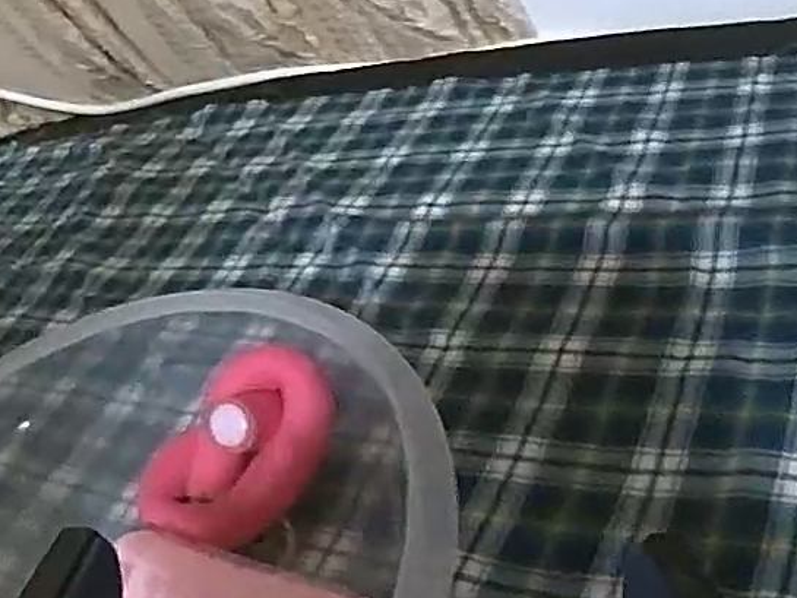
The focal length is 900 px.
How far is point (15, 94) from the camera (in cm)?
59.5
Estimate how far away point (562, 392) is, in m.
0.24
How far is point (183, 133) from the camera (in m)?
0.50
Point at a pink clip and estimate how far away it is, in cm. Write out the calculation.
Location: (236, 472)
Edges: (200, 422), (300, 496)
Apparent size = √((300 - 200)² + (496 - 422)²) = 124 px
Actual size ≈ 3.3 cm
Depth = focal length × actual size / apparent size = 900 × 3.3 / 124 = 24.0 cm
